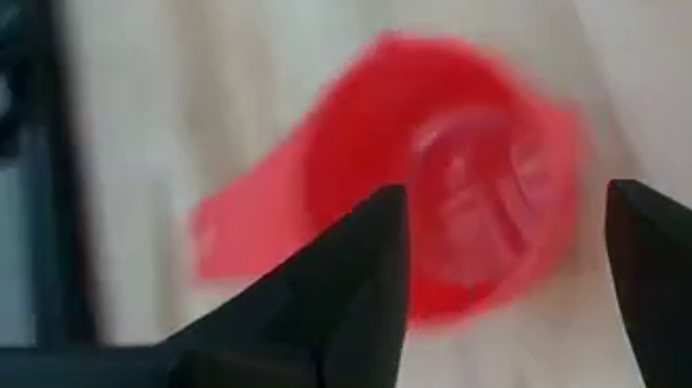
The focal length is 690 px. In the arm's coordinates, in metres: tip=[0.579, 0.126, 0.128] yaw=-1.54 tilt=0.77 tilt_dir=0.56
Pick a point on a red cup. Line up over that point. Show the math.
Red cup: at (437, 197)
Spot straight below the gripper: (646, 253)
Gap right in the image ≈ -0.065 m
Gap up in the image ≈ 0.020 m
Image right, in the arm's axes = (cos(yaw), sin(yaw)) = (cos(-1.54), sin(-1.54)) = (0.031, -1.000)
Image up, in the arm's axes = (-sin(yaw), cos(yaw)) = (1.000, 0.031)
Move = gap right * image right + gap up * image up = -0.065 * (0.031, -1.000) + 0.020 * (1.000, 0.031) = (0.018, 0.066) m
Target = tip + move = (0.579, 0.126) + (0.018, 0.066) = (0.597, 0.192) m
Length of the move = sqrt(0.018^2 + 0.066^2) = 0.068 m
Lined up before moving (within 0.02 m)? 0.068 >= 0.02, so no
